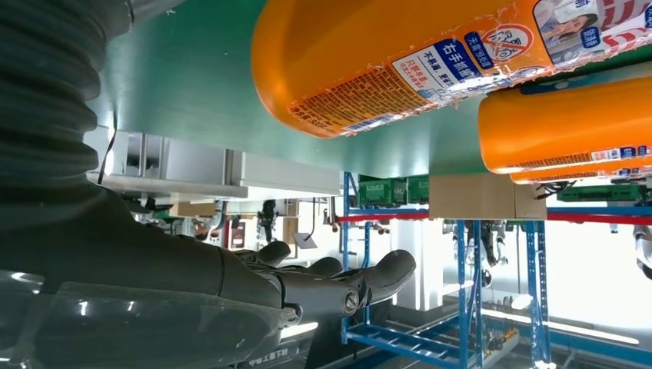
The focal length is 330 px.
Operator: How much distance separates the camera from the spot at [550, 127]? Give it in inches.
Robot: 10.4 inches, roughly.
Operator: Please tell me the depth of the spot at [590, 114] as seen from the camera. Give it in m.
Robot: Around 0.246 meters.
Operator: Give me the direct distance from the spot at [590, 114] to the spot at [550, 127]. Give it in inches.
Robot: Around 1.0 inches, point to point.
